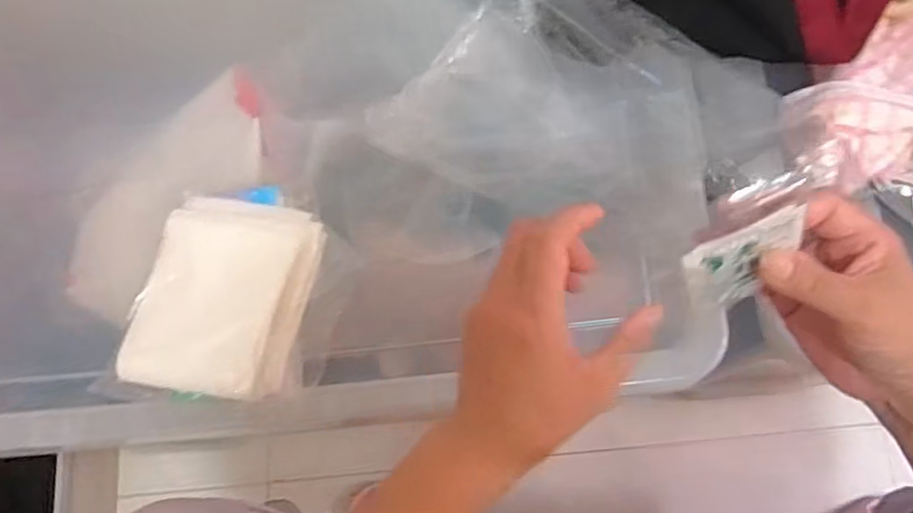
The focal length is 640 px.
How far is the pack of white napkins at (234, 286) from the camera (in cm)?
43.9
